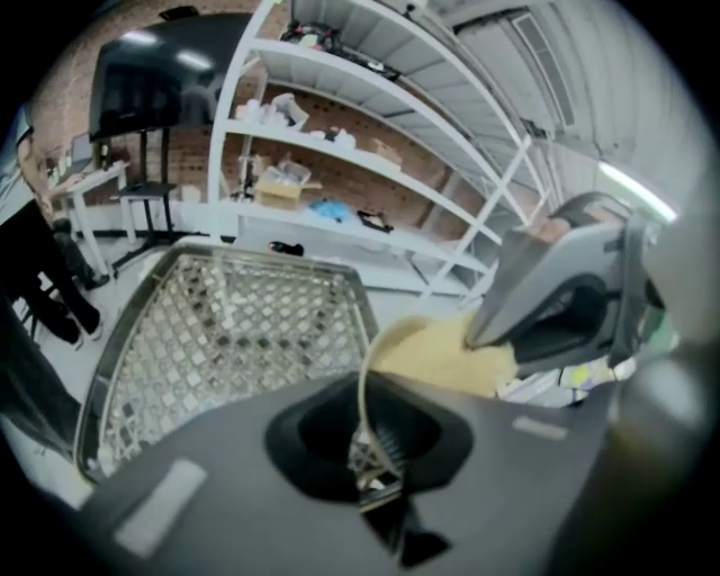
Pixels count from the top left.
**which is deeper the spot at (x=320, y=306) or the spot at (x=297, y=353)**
The spot at (x=320, y=306) is farther.

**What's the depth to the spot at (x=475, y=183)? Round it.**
The depth is 155 cm.

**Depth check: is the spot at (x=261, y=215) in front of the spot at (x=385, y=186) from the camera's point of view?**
yep

